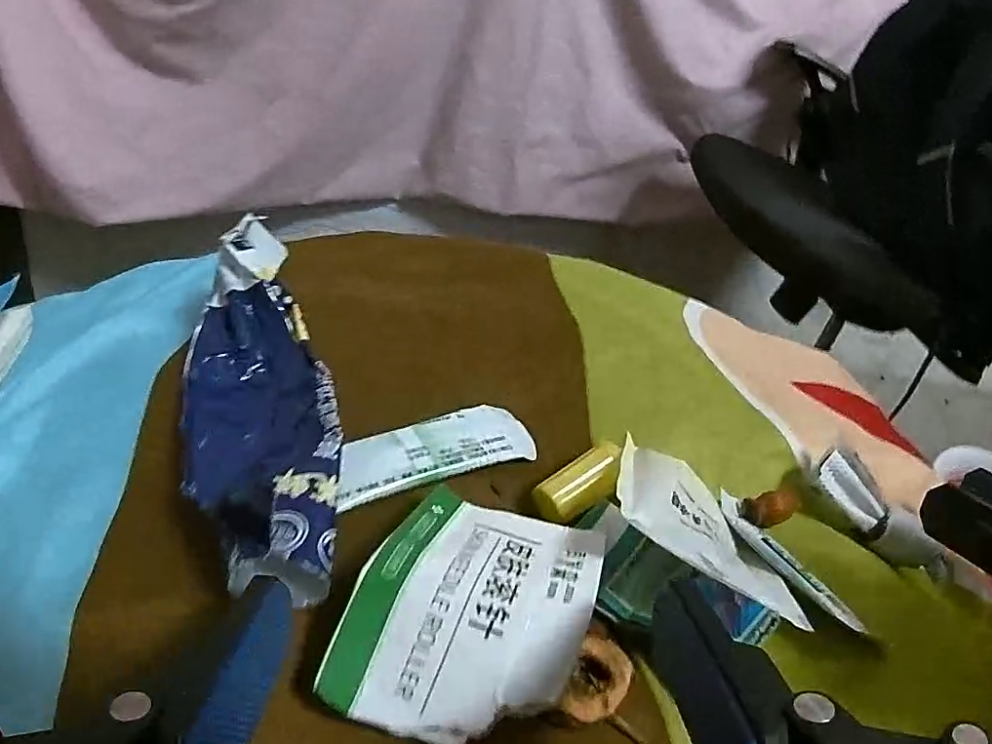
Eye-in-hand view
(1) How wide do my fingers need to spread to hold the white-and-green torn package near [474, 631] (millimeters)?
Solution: Looks like 51 mm.
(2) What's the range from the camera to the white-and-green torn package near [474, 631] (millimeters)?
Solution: 121 mm or so.
